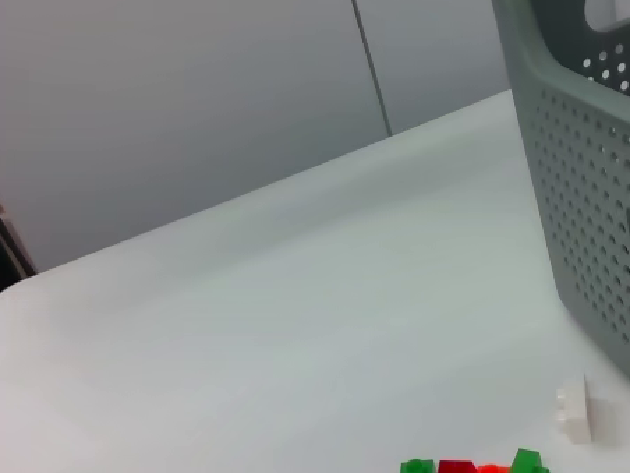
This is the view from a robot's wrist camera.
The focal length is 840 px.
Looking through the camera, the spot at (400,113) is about 834 millimeters away.
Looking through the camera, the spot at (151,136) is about 810 millimeters away.
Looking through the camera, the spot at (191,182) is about 834 millimeters away.
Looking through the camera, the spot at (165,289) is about 626 millimeters away.
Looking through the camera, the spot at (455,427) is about 401 millimeters away.
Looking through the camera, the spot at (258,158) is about 832 millimeters away.
